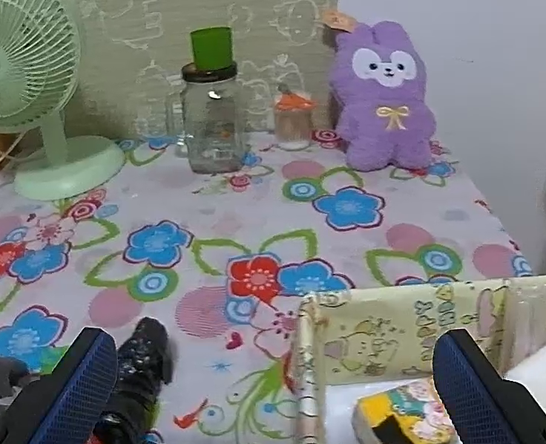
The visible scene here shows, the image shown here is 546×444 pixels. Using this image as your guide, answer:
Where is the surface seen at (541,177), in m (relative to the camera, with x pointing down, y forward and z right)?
(-0.084, 0.782, 0.526)

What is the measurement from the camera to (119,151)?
0.643m

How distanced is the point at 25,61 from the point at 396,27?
502 millimetres

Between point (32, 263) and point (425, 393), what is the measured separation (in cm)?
41.2

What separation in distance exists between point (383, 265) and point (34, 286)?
0.356 meters

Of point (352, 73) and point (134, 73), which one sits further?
point (134, 73)

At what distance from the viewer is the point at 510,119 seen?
2.349 ft

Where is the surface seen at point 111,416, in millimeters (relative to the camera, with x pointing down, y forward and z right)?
(123, 257, -101)

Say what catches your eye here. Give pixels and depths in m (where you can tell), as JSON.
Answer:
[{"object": "purple plush rabbit", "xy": [386, 97], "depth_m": 0.569}, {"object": "flowered tabletop", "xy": [204, 275], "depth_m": 0.436}, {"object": "green fan", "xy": [4, 60], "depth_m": 0.417}, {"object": "glass jar", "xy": [213, 127]}, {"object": "small yellow tissue packet", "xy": [400, 420], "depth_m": 0.259}]

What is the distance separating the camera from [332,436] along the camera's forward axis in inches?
10.91

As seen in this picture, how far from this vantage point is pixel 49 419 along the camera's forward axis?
7.6cm

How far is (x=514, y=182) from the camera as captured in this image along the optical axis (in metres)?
0.786

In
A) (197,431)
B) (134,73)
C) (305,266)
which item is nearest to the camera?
(197,431)

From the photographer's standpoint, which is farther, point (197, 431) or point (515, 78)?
point (515, 78)

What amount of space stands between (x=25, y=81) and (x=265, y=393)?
0.411 metres

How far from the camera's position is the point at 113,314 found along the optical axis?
0.392m

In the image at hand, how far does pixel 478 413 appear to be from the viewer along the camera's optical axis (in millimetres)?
86

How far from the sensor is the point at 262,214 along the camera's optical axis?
521 mm
